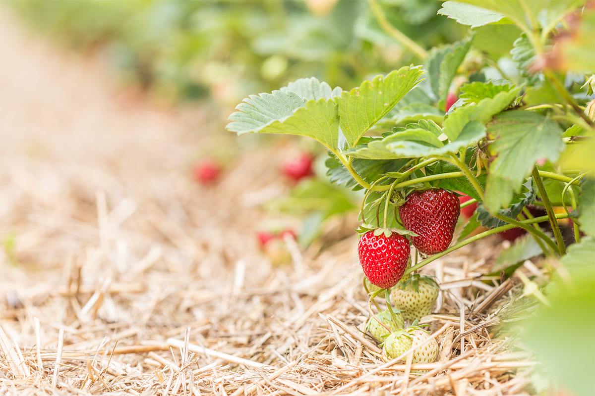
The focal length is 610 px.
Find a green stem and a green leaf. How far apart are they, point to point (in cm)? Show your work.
Green stem: at (476, 238), depth ≈ 33.5 cm
Green leaf: at (417, 144), depth ≈ 29.8 cm
Offset across the image ≈ 6.3 cm
Depth offset = 33.5 - 29.8 = 3.7 cm
Distance = sqrt(offset across the image^2 + depth offset^2) = sqrt(6.3^2 + 3.7^2) = 7.3 cm
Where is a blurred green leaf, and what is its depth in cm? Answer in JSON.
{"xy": [518, 152], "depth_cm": 29.2}
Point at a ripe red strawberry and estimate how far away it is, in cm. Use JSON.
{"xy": [431, 218], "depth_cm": 33.4}
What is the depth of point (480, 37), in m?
0.40
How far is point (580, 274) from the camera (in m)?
0.28
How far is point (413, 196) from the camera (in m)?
0.34
